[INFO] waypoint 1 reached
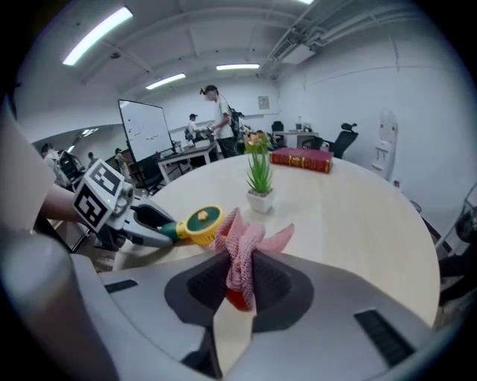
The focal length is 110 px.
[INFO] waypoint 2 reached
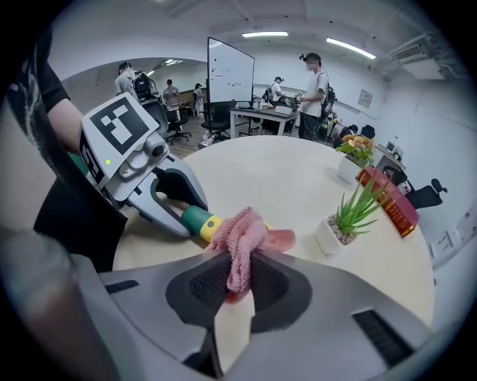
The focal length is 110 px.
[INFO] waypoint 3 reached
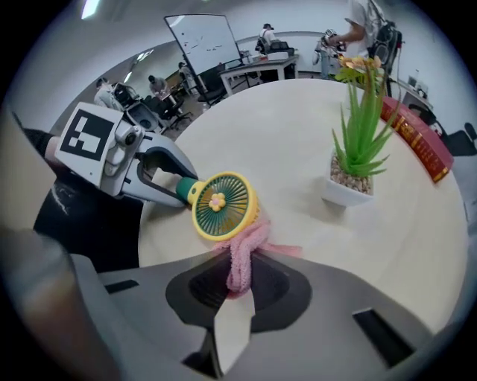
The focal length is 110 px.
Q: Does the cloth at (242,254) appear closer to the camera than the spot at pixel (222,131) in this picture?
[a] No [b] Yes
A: [b] Yes
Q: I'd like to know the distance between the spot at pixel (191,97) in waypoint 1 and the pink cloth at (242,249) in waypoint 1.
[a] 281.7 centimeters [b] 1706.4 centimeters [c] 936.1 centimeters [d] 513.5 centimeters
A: [d] 513.5 centimeters
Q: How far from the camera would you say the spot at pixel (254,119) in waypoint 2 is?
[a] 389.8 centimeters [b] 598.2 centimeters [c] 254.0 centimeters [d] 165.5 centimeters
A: [c] 254.0 centimeters
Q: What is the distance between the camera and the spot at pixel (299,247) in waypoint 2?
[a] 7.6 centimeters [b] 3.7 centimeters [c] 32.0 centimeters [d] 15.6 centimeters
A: [d] 15.6 centimeters
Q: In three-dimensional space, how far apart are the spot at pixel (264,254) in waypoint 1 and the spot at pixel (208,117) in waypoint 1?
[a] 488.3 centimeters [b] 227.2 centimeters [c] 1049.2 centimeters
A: [a] 488.3 centimeters
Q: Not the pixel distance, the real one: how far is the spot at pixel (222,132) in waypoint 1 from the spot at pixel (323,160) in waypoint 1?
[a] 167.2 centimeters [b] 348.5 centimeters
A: [a] 167.2 centimeters
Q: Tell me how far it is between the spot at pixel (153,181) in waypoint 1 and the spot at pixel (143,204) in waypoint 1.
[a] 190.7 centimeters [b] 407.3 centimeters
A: [a] 190.7 centimeters
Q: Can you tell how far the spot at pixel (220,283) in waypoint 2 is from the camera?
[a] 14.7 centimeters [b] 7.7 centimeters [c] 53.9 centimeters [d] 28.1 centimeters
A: [b] 7.7 centimeters
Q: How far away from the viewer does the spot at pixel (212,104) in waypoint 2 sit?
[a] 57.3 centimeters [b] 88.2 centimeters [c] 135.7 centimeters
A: [c] 135.7 centimeters
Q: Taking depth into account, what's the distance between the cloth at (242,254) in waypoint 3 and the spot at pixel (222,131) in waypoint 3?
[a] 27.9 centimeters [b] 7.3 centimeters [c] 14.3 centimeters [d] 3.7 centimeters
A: [a] 27.9 centimeters
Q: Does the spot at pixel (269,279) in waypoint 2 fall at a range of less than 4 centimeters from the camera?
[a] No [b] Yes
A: [a] No
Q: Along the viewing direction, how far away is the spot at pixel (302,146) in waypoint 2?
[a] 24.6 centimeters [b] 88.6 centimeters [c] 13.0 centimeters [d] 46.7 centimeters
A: [d] 46.7 centimeters
